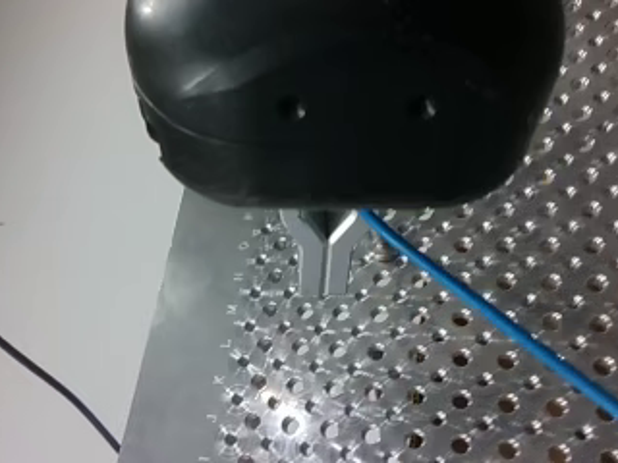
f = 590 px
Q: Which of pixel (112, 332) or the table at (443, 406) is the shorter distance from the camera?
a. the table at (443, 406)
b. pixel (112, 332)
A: a
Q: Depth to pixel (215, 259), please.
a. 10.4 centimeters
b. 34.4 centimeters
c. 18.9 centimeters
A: b
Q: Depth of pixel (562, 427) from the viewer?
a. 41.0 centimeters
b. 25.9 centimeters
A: b
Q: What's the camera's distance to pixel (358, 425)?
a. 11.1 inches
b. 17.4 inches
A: a
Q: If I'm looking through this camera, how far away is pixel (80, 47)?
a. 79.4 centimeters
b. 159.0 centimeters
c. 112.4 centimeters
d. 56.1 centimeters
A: b
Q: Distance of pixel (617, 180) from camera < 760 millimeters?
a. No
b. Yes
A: b
